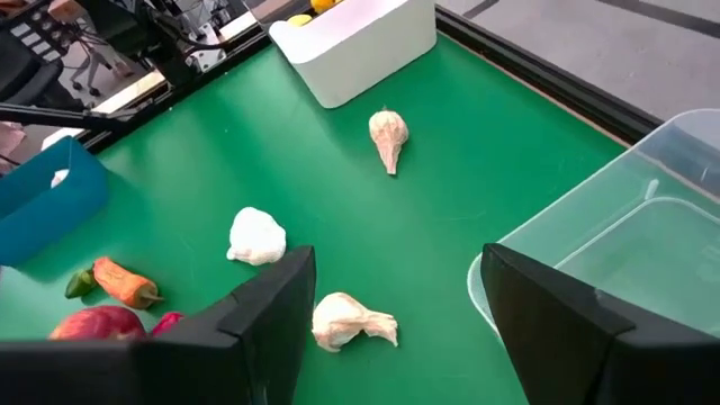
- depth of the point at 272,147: 0.487 metres
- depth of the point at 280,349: 0.077 metres
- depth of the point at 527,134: 0.360 metres
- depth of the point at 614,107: 0.323 metres
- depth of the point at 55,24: 1.682 metres
